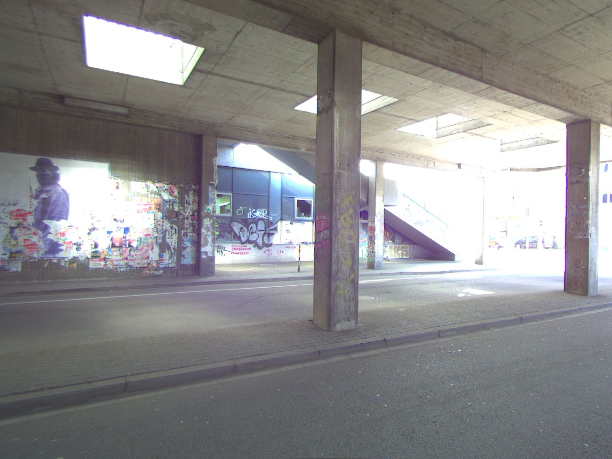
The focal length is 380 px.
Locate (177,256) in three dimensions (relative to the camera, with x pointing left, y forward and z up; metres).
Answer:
(4.08, 12.35, -0.84)

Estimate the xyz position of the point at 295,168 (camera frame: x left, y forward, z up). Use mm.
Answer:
(453, 16386, 2524)

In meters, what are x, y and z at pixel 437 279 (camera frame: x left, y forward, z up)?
(-4.28, 11.95, -1.57)

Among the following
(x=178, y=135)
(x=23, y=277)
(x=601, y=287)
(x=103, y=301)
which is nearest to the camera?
(x=103, y=301)

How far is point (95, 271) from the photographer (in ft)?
37.1

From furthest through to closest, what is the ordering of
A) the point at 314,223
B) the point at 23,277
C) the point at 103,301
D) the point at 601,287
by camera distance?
the point at 23,277 → the point at 601,287 → the point at 103,301 → the point at 314,223

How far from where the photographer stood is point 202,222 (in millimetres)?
12506

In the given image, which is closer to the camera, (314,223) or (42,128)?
(314,223)

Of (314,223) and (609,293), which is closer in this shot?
(314,223)

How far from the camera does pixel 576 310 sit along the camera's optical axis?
23.0 feet

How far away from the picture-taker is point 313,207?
5.54 metres

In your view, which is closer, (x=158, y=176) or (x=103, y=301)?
(x=103, y=301)

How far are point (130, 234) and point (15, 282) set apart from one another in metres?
2.89

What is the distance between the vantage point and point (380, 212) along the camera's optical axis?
52.1 ft

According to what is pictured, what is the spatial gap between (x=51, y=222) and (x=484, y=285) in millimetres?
12122

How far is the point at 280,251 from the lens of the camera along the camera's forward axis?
17.7 meters

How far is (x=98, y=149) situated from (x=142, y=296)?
16.8ft

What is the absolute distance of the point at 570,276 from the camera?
8759 millimetres

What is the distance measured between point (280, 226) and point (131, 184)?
7410 millimetres

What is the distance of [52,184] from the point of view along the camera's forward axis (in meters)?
10.8

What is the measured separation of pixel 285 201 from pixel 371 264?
5.04 meters

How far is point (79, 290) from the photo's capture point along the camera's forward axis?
9.75m

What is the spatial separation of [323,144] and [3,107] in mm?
9694
